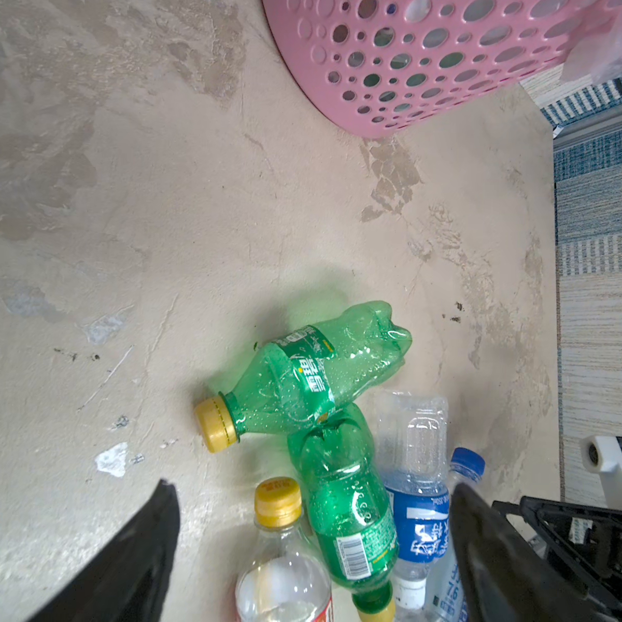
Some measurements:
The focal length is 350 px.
Out of the barcode near (349, 545) and the green label near (307, 346), which is closer to the end effector?
[1] the barcode [2] the green label
-> 2
Out of the green bottle near (331, 450) and the pink bin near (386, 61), which is closer to the end effector?
[1] the green bottle [2] the pink bin
-> 1
